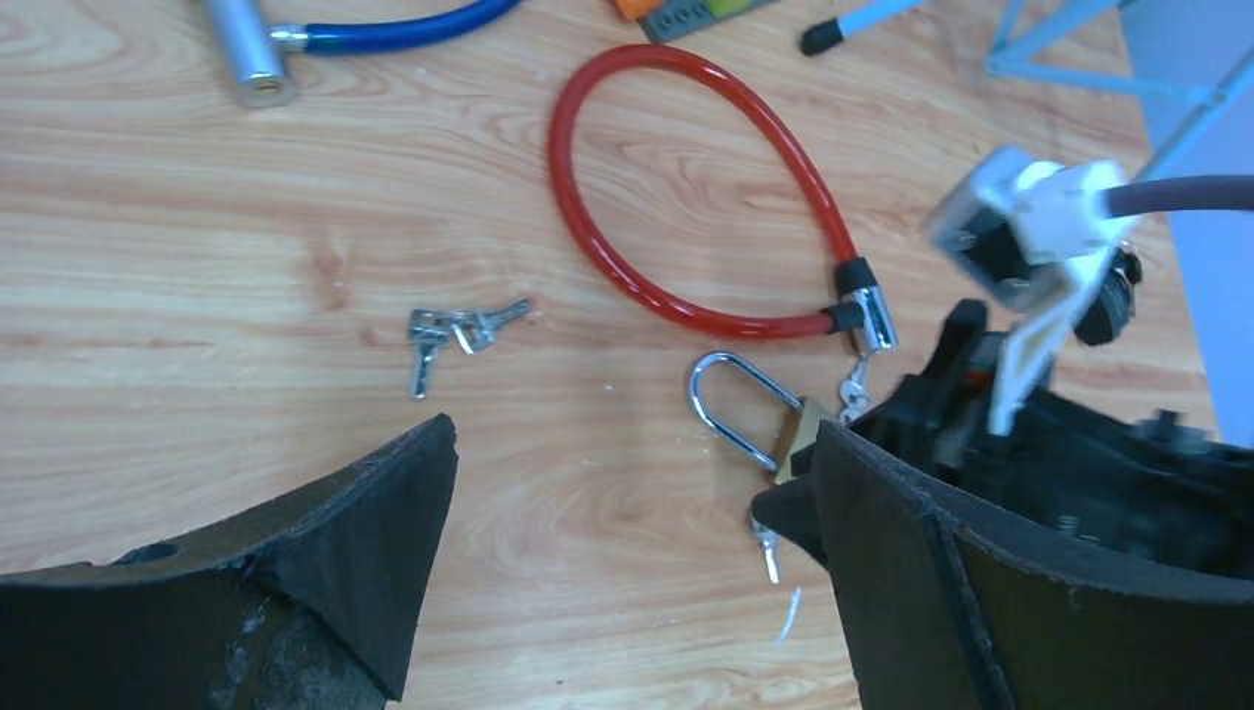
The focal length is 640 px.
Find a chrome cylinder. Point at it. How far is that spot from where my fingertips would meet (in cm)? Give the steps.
Where the fingertips would meet: pixel (632, 436), depth ≈ 14.9 cm
Chrome cylinder: pixel (263, 82), depth ≈ 26.8 cm
Forward = object depth - fingertip depth = 26.8 - 14.9 = 11.9 cm
Right of the fingertips ≈ -15.7 cm
Down from the fingertips ≈ -13.6 cm
Total distance = √(forward² + right² + down²) = √(11.9² + (-15.7)² + (-13.6)²) = 23.9 cm
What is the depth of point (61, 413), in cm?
22.8
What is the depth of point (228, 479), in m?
0.246
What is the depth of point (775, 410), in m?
0.373
